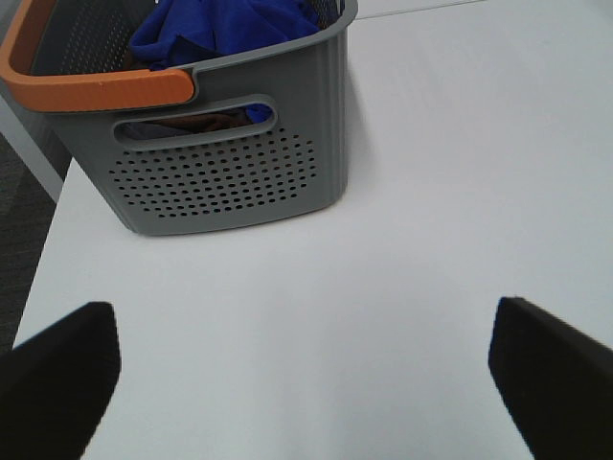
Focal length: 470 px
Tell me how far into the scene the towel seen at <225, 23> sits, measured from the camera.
53.7cm
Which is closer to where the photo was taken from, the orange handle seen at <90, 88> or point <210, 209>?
the orange handle seen at <90, 88>
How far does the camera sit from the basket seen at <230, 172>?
39.6cm
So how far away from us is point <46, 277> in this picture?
45.0cm
